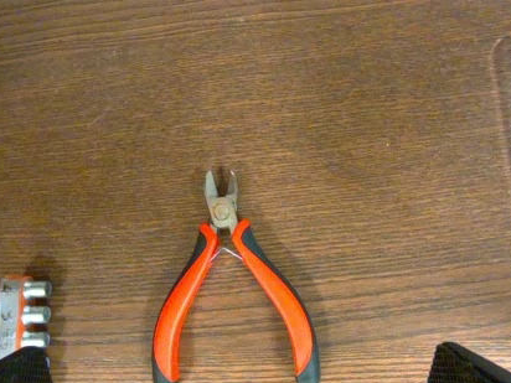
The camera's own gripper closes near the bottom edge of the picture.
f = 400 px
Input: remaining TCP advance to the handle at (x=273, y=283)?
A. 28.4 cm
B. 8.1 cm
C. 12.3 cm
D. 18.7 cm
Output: B
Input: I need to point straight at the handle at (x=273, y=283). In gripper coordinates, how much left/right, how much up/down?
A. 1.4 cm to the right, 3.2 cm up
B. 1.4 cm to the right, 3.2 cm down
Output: B
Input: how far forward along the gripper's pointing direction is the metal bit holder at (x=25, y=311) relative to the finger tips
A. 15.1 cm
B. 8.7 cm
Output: B
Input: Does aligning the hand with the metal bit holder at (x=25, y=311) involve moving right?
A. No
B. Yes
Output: A
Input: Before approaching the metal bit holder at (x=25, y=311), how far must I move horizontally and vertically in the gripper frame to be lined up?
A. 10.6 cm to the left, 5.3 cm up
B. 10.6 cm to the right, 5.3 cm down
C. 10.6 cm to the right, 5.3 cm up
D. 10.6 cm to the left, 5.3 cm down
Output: D
